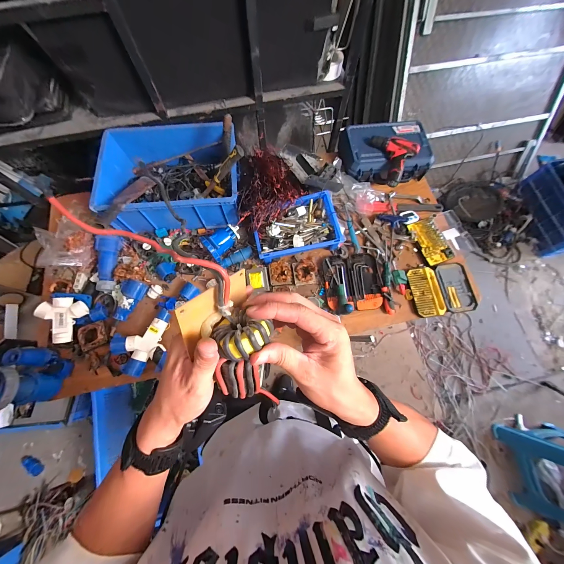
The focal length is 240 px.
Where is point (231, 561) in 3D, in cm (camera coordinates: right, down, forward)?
(-4.6, 25.4, 21.5)

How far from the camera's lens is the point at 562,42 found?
152.8 centimetres

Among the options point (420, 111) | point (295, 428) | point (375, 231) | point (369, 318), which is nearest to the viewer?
point (295, 428)

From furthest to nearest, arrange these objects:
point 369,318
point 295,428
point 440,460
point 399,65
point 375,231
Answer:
point 399,65
point 375,231
point 369,318
point 295,428
point 440,460

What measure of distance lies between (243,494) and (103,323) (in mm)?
770

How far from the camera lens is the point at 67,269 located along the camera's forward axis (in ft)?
2.94

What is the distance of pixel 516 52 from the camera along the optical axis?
1.51 metres

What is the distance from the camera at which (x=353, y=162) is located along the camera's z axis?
3.167 ft

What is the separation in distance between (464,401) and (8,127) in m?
2.57

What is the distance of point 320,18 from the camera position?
0.78 meters

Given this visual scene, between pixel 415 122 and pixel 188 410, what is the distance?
130.6 cm

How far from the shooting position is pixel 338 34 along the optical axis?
0.84 meters

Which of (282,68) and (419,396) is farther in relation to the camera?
(419,396)

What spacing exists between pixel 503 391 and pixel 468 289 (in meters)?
1.27

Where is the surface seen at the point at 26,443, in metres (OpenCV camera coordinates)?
(-1.422, 0.897, 1.320)

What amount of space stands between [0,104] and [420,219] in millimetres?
1491

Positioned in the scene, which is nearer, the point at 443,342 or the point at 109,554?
the point at 109,554

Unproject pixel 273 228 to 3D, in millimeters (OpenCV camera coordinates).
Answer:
(-30, -194, 858)

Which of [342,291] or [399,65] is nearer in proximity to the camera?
[342,291]

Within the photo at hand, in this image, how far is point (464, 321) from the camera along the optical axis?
171.4 cm

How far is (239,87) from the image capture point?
919mm

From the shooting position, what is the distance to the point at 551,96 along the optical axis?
171.4 centimetres

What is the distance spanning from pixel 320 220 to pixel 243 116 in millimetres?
779
